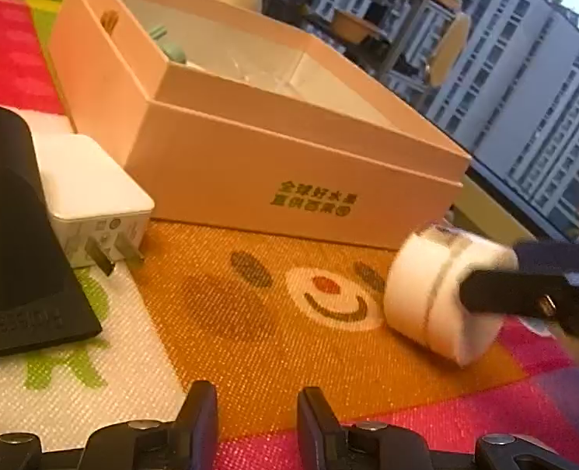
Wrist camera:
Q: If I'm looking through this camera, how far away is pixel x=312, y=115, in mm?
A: 250 millimetres
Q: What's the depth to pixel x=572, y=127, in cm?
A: 234.1 centimetres
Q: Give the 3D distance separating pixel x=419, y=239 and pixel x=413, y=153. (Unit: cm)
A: 7.2 centimetres
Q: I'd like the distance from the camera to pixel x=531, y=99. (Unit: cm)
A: 243.7 centimetres
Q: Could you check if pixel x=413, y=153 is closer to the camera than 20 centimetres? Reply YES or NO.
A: NO
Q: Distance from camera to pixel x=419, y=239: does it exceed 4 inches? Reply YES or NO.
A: YES
